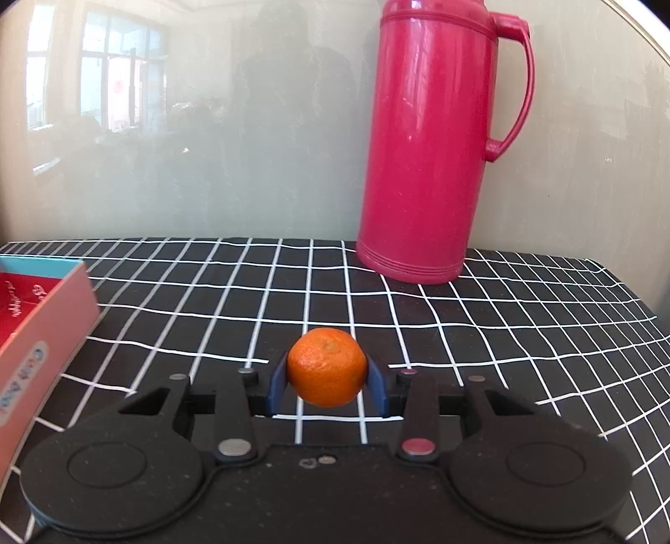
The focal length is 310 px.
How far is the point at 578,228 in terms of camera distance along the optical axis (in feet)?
1.370

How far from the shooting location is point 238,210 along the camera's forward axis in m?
0.406

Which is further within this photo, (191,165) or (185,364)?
(191,165)

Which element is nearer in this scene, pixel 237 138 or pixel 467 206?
pixel 467 206

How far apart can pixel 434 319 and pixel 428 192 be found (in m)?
0.122

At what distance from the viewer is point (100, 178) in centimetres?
36.5

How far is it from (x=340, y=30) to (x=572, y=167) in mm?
407

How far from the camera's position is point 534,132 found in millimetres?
345

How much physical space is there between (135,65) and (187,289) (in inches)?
13.05

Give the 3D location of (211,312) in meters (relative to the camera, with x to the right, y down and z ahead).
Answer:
(-0.101, 0.025, 0.258)

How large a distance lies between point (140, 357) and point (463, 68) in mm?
370

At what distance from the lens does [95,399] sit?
16.1 centimetres

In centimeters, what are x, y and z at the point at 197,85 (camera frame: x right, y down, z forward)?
(-16.8, -25.5, 31.6)

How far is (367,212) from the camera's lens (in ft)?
1.103

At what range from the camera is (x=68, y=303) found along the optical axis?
184 mm

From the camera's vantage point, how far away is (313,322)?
10.17 inches

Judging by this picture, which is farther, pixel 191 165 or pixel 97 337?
pixel 191 165

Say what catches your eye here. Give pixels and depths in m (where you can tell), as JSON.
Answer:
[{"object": "small orange tangerine", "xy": [327, 366], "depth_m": 0.111}, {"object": "tall pink thermos jug", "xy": [436, 142], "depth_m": 0.259}, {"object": "red-lined cardboard box", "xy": [46, 318]}, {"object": "black checked tablecloth", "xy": [503, 318], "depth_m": 0.275}]
